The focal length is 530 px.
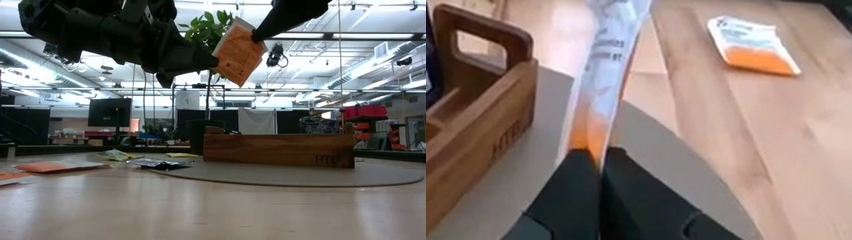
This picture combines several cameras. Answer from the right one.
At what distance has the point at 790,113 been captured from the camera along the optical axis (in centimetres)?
41.0

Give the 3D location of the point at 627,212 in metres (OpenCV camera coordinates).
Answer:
(-0.002, 0.014, 0.079)

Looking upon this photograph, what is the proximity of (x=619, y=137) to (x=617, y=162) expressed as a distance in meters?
0.247

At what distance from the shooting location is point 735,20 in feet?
1.657

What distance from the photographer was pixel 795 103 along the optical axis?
42.2 centimetres

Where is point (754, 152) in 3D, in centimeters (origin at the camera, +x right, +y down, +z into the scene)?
(7.3, 2.1, 36.4)

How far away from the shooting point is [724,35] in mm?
478

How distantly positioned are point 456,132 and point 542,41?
0.636 feet

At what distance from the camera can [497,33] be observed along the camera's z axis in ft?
0.990

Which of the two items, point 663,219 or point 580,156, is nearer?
point 663,219

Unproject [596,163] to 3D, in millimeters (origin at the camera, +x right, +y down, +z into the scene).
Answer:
(-8, 8, 98)

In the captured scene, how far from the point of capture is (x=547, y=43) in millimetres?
425

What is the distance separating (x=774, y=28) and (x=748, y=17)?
34 millimetres

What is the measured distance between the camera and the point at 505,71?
0.319 metres

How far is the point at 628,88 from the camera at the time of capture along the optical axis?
0.394 m

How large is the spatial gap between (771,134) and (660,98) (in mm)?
79

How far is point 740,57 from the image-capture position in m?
0.453

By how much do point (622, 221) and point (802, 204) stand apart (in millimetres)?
270

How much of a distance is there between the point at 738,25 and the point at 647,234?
44.5cm
